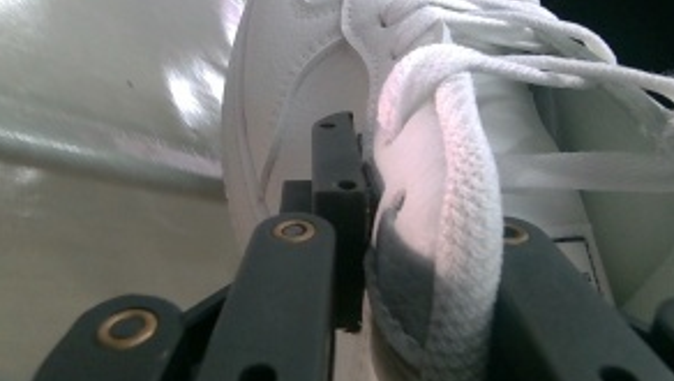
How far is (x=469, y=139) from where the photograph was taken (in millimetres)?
81

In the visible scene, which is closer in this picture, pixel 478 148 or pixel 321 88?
pixel 478 148

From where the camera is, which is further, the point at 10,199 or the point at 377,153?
the point at 10,199

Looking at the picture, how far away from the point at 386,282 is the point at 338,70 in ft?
0.232

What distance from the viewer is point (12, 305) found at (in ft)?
1.003

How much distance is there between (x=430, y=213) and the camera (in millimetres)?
78

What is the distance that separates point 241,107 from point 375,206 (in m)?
0.089

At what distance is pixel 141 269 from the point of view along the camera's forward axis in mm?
389

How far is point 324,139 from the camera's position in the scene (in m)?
0.107

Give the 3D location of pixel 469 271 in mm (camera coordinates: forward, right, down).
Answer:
(70, 18, 11)

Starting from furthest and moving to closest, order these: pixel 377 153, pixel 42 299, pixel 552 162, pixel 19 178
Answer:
pixel 19 178, pixel 42 299, pixel 552 162, pixel 377 153

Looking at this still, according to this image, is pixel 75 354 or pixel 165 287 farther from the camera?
pixel 165 287

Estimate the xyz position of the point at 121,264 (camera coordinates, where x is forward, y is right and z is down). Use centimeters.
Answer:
(37.8, -16.2, 5.5)

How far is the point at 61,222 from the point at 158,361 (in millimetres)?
359

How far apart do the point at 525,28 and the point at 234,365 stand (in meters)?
0.107

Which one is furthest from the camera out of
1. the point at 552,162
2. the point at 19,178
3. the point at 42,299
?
the point at 19,178

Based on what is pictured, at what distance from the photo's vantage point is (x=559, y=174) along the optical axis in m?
0.118

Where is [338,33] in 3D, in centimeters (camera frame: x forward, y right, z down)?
(13.6, 0.0, -4.3)

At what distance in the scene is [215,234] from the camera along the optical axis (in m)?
0.471

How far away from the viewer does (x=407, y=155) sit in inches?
3.52

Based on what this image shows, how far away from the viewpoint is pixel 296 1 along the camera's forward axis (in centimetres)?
15.6

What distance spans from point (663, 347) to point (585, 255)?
6.2cm

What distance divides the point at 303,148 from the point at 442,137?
0.201ft
